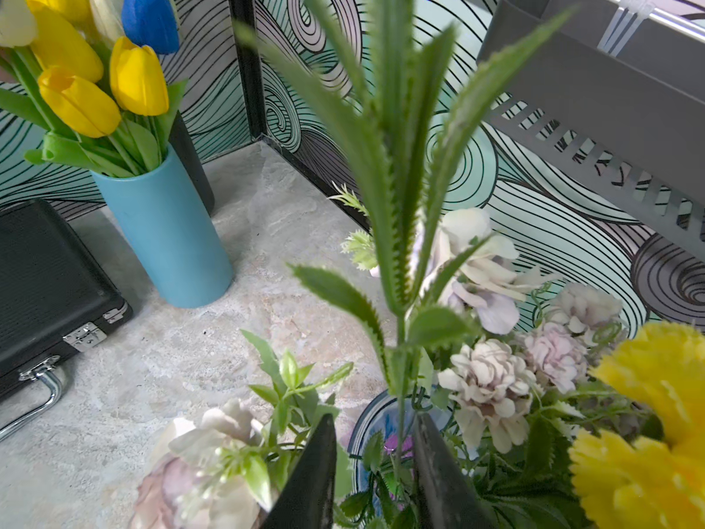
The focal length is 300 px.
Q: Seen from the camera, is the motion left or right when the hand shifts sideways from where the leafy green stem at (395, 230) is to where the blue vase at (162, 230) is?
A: left
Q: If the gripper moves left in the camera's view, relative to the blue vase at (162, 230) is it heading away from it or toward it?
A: toward it
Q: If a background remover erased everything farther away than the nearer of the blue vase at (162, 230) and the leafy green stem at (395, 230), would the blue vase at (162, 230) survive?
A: no
